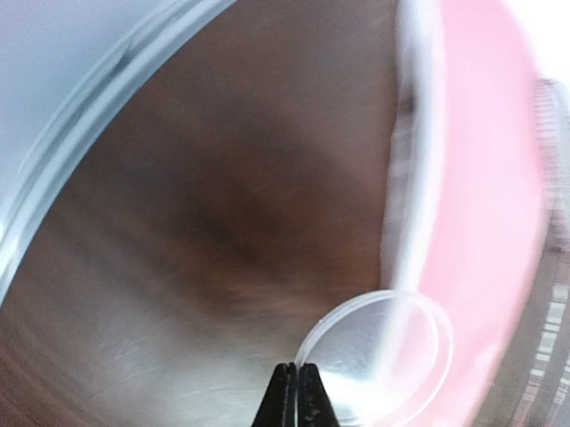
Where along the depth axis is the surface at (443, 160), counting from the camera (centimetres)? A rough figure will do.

19 centimetres

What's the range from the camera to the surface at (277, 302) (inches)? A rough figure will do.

6 inches

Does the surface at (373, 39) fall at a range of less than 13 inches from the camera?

Yes

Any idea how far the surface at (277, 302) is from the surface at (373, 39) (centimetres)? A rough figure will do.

20 centimetres

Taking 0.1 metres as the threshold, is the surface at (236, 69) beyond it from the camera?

Yes

